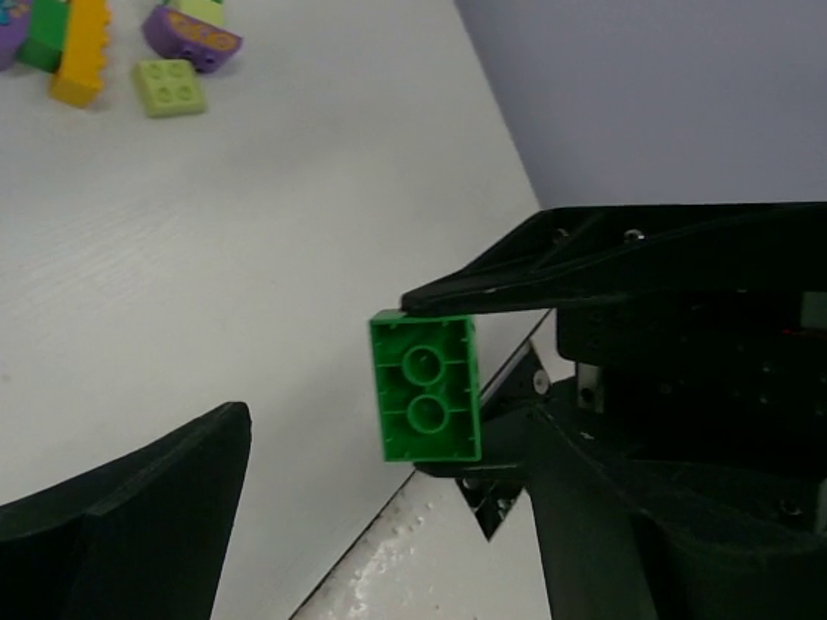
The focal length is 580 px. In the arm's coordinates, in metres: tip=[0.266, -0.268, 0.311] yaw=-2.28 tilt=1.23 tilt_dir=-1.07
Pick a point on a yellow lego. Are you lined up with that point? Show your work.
Yellow lego: pixel (76, 82)
Spot straight below the gripper: (63, 442)
Error right in the image ≈ -0.027 m (measured in the arm's xy plane; from this camera angle, the point appears right of the landing spot)
Error up in the image ≈ 0.213 m
Image right, in the arm's axes = (cos(yaw), sin(yaw)) = (cos(-2.28), sin(-2.28)) = (-0.651, -0.759)
Image up, in the arm's axes = (-sin(yaw), cos(yaw)) = (0.759, -0.651)
Move = error right × image right + error up × image up = -0.027 × (-0.651, -0.759) + 0.213 × (0.759, -0.651) = (0.179, -0.118) m
Target = tip + move = (0.266, -0.268) + (0.179, -0.118) = (0.445, -0.386) m
Distance to move = √(0.179² + (-0.118)²) = 0.214 m
Lined up (within 0.02 m)? 0.214 ≥ 0.02, so no
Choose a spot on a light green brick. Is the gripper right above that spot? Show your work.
Light green brick: pixel (168, 85)
Spot straight below the gripper: (63, 442)
Error right in the image ≈ 0.030 m
Error up in the image ≈ 0.244 m
Image right, in the arm's axes = (cos(yaw), sin(yaw)) = (cos(-2.28), sin(-2.28)) = (-0.651, -0.759)
Image up, in the arm's axes = (-sin(yaw), cos(yaw)) = (0.759, -0.651)
Move = error right × image right + error up × image up = 0.030 × (-0.651, -0.759) + 0.244 × (0.759, -0.651) = (0.166, -0.182) m
Target = tip + move = (0.266, -0.268) + (0.166, -0.182) = (0.432, -0.450) m
Distance to move = √(0.166² + (-0.182)²) = 0.246 m
Lined up (within 0.02 m)? 0.246 ≥ 0.02, so no
